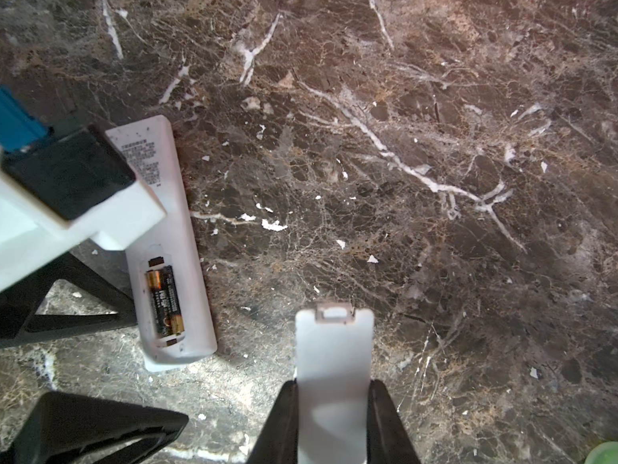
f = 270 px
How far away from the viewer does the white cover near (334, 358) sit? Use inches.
Approximately 3.4 in.
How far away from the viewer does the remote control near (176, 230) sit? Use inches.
Approximately 8.5 in.
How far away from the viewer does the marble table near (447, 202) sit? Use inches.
Approximately 8.5 in.
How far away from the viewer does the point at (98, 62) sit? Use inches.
Approximately 10.2 in.
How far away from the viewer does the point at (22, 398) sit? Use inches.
Approximately 8.8 in.
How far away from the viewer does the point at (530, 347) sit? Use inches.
Approximately 7.7 in.
